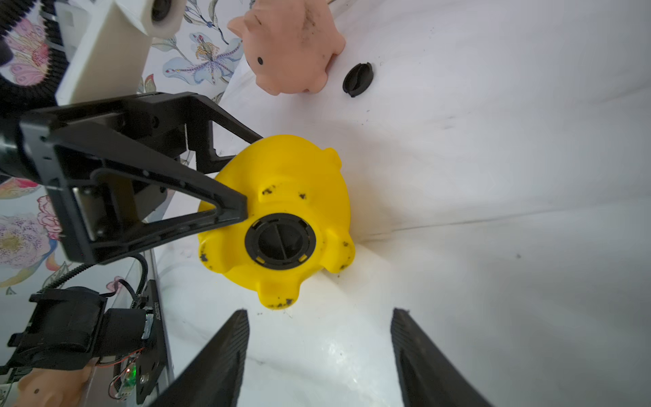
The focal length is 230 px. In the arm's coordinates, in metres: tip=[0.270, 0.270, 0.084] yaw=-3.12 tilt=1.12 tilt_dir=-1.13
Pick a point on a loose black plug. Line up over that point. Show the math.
Loose black plug: at (358, 79)
Going straight down, the gripper lands at: (393, 327)
Error right in the image ≈ 0.001 m
Error up in the image ≈ 0.215 m
Image right, in the arm's axes = (cos(yaw), sin(yaw)) = (cos(-3.12), sin(-3.12)) = (-1.000, -0.022)
Image up, in the arm's axes = (-sin(yaw), cos(yaw)) = (0.022, -1.000)
Move = error right × image right + error up × image up = 0.001 × (-1.000, -0.022) + 0.215 × (0.022, -1.000) = (0.004, -0.215) m
Goal = tip + move = (0.270, 0.270) + (0.004, -0.215) = (0.274, 0.055) m
Distance to move = √(0.004² + (-0.215)²) = 0.215 m
Lined up to begin with (within 0.02 m)? 0.215 ≥ 0.02, so no
